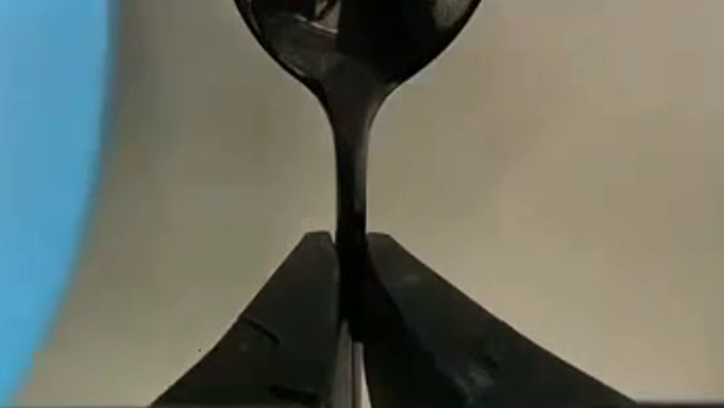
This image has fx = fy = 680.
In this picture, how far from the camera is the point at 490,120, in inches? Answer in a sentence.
The estimated depth of the point at 490,120 from the camera is 5.0 in.
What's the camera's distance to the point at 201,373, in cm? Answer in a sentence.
Seen from the camera, the point at 201,373 lies at a depth of 6.4 cm.
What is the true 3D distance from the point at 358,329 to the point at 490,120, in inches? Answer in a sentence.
The point at 490,120 lies at a distance from the point at 358,329 of about 1.9 in.
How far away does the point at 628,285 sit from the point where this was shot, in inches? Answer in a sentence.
The distance from the camera to the point at 628,285 is 5.3 in.
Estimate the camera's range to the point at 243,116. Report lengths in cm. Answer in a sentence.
The range from the camera to the point at 243,116 is 13.5 cm.
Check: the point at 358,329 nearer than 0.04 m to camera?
No.
